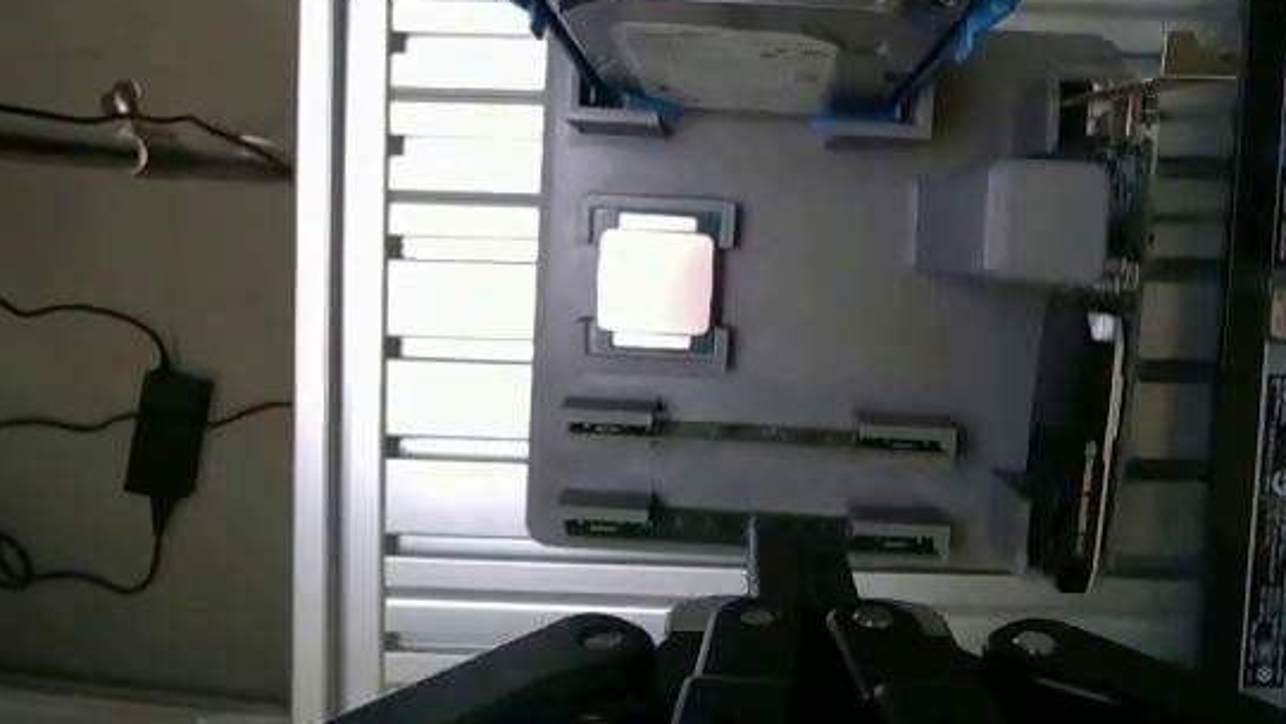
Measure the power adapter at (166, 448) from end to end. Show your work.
True size ≈ 19.7 cm
Opposite edges: (154, 519), (180, 371)
Apparent size = √((180 - 154)² + (519 - 371)²) = 150 px
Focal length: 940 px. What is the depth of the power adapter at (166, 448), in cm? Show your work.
Distance from the camera = focal length · true size / apparent size = 940 · 19.7 / 150 = 123.5 cm
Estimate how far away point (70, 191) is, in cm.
118.5
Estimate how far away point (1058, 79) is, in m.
0.32
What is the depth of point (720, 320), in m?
0.36
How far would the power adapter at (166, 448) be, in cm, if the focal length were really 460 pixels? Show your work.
Distance from the camera = focal length · true size / apparent size = 460 · 19.7 / 150 = 60.4 cm
